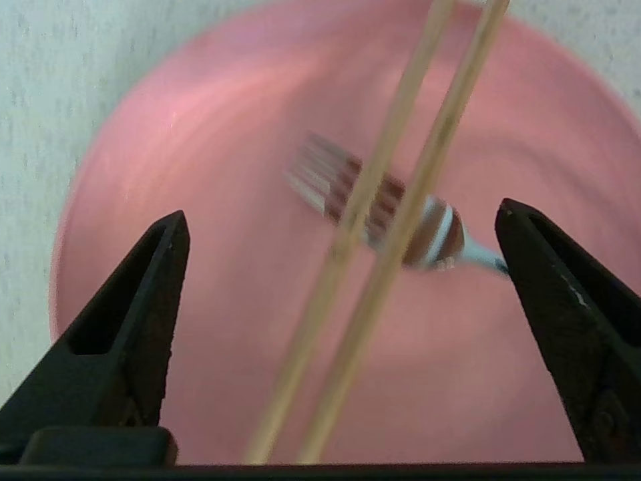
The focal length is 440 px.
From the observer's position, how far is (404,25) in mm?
159

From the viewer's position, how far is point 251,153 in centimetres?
16.5

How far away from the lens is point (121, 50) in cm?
18.1

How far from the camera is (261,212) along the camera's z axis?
16.0cm

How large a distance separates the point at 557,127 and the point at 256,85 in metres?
0.109

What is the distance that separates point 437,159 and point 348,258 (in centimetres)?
4.9

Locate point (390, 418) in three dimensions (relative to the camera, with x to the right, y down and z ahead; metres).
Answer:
(0.023, 0.059, 0.144)

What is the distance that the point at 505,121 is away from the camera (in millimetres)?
160

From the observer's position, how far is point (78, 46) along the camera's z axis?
0.183 m

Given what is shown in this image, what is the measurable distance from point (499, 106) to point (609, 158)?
0.130ft

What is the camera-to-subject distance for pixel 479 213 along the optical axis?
15.7cm

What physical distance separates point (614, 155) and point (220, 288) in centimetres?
13.9

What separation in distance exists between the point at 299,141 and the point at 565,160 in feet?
0.309

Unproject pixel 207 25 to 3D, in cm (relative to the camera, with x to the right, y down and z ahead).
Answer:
(-4.8, -9.1, 18.2)

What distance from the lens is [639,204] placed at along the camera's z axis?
5.52 inches

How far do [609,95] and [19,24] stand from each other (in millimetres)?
236

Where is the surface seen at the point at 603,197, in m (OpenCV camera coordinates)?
(0.094, -0.014, 0.148)

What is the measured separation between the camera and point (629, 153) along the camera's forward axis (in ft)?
0.462
